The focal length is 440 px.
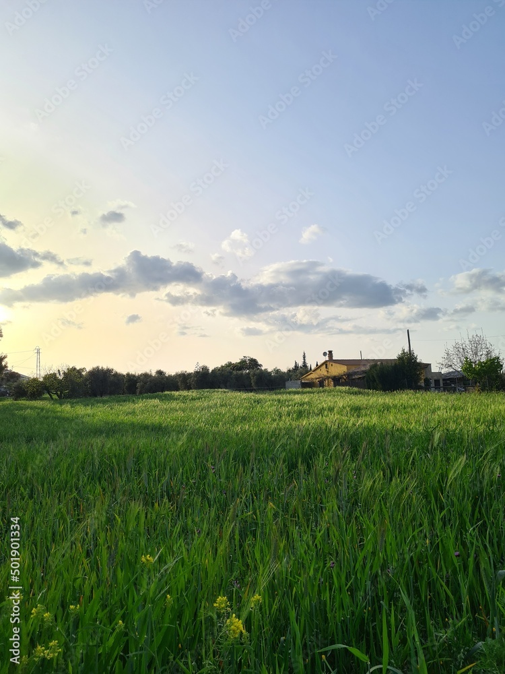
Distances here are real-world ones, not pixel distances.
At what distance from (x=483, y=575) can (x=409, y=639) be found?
71 cm

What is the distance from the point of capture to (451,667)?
167 cm

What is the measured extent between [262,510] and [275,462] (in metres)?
1.59

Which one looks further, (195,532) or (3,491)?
(3,491)

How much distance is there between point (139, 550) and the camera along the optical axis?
232 centimetres

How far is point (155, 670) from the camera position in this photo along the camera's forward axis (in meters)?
1.68

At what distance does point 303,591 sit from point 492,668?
2.40 ft

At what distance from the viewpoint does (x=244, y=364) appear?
70.1m

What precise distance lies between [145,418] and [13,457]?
19.8 feet

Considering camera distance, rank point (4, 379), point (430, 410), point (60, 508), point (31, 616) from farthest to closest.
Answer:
point (4, 379) > point (430, 410) > point (60, 508) > point (31, 616)

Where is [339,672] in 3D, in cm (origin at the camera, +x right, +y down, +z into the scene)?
(34, 130, 170)

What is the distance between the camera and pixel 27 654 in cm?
158

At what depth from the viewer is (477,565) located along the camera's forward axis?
7.86 feet

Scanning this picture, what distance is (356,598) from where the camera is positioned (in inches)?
74.9

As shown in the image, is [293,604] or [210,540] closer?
[293,604]

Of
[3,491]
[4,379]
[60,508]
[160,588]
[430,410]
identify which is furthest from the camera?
[4,379]

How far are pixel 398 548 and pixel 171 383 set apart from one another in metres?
57.1

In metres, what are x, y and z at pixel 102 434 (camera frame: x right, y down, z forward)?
(-3.16, 2.06, 9.21)

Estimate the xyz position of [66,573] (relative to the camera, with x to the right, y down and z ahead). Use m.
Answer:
(-0.90, 1.15, 2.12)

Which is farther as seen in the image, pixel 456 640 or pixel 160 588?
pixel 160 588

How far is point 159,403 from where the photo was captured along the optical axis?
20.8 meters

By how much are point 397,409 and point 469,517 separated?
8306mm

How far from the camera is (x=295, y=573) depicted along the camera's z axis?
204 centimetres
